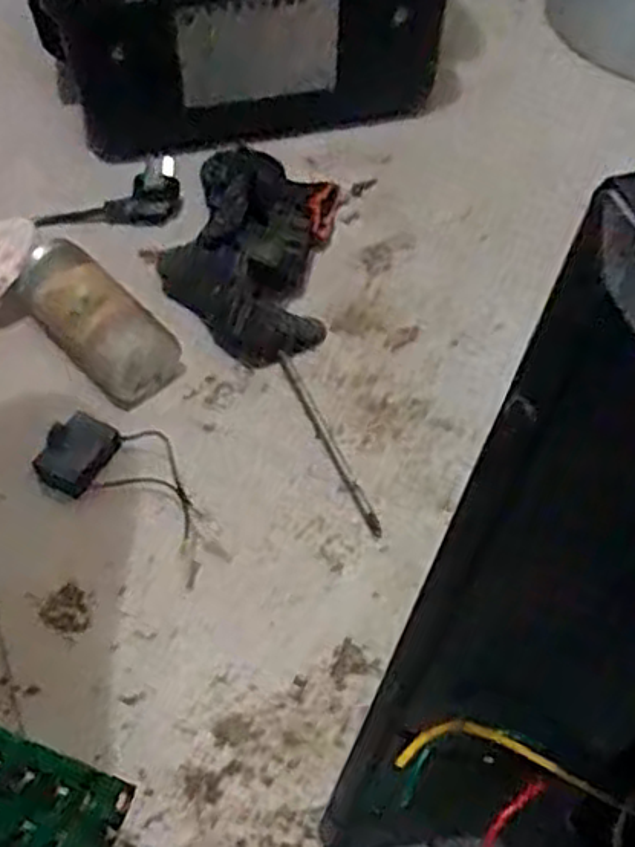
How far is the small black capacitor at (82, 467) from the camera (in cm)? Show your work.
Endpoints: (36, 453), (199, 569)
True size: about 12.3 cm
Apparent size = sqrt((199 - 36)^2 + (569 - 453)^2) = 200 px
Focal length: about 970 px
Depth = focal length * true size / apparent size = 970 * 12.3 / 200 = 59.7 cm
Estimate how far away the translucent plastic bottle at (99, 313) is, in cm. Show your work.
Endpoints: (31, 253), (168, 385)
True size: about 12.8 cm
Apparent size = sqrt((168 - 31)^2 + (385 - 253)^2) = 190 px
Depth = focal length * true size / apparent size = 970 * 12.8 / 190 = 65.3 cm
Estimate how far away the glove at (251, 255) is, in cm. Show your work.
Endpoints: (247, 146), (247, 366)
True size: about 15.8 cm
Apparent size = 366 - 146 = 220 px
Depth = focal length * true size / apparent size = 970 * 15.8 / 220 = 69.7 cm
